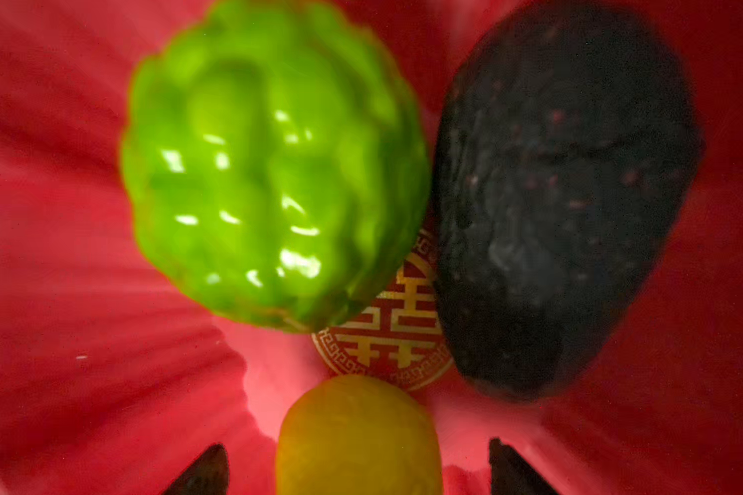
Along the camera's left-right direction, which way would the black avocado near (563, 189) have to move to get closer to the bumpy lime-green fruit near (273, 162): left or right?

left

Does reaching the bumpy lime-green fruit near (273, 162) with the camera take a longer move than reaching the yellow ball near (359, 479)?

no

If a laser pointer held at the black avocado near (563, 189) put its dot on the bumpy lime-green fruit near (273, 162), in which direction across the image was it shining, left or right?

left

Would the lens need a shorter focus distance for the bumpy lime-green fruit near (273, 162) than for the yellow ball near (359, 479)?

yes

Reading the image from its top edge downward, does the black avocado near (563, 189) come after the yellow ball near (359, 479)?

no

